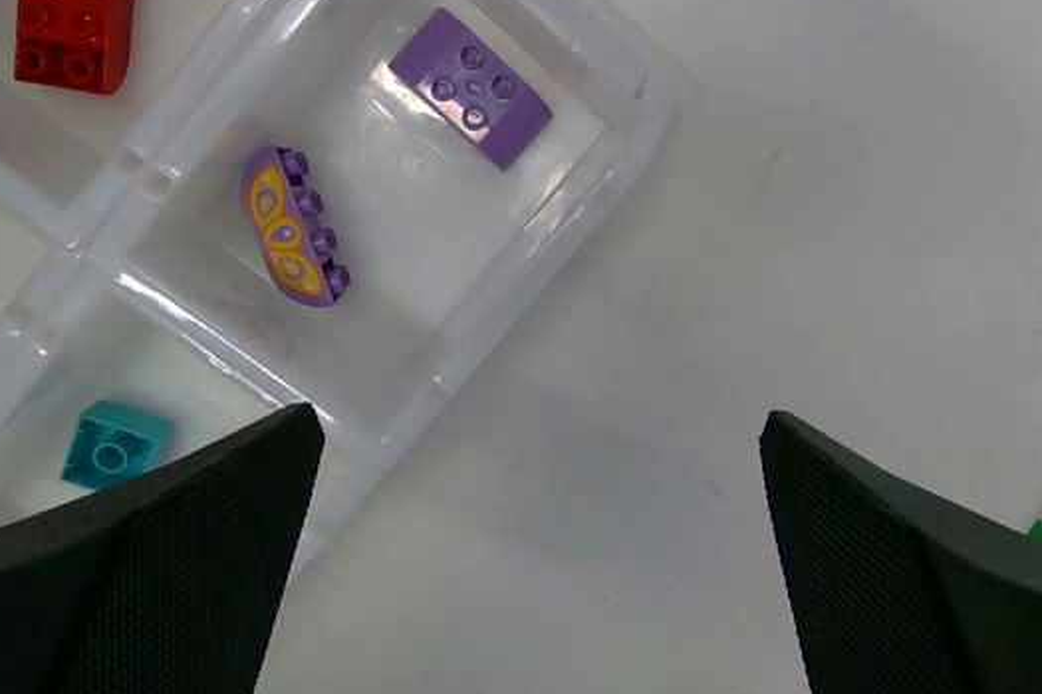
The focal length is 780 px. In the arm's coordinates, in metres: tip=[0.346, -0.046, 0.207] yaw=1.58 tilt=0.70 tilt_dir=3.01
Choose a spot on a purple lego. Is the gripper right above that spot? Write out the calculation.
Purple lego: pixel (455, 72)
Spot straight below the gripper: (514, 312)
Error right in the picture: about -0.020 m
Error up in the picture: about 0.086 m
Picture right, in the arm's axes = (cos(yaw), sin(yaw)) = (cos(1.58), sin(1.58)) = (-0.009, 1.000)
Picture up, in the arm's axes = (-sin(yaw), cos(yaw)) = (-1.000, -0.009)
Move = error right * picture right + error up * picture up = -0.020 * (-0.009, 1.000) + 0.086 * (-1.000, -0.009) = (-0.086, -0.021) m
New position = tip + move = (0.346, -0.046) + (-0.086, -0.021) = (0.260, -0.067) m
Length of the move = sqrt((-0.086)^2 + (-0.021)^2) = 0.089 m
Lined up (within 0.02 m)? 0.089 >= 0.02, so no
